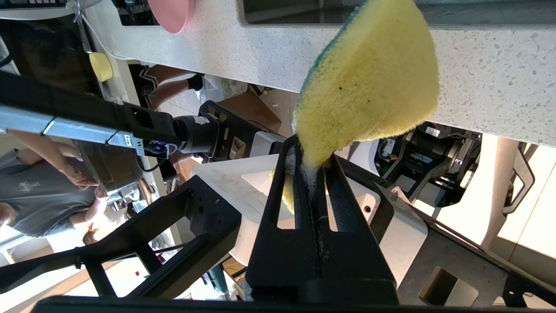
Operator: Camera-to-pixel (236, 208) range? Reply in plain English.
Robot: Close to 29.6 centimeters.
Operator: What's the length of the vector from pixel (398, 232) to pixel (113, 174)? Reply in plain English.
Robot: Just about 124.1 centimeters.
Operator: Now find how far pixel (151, 218) is from pixel (207, 191). Reply in plain English.
Robot: ~6.7 centimeters
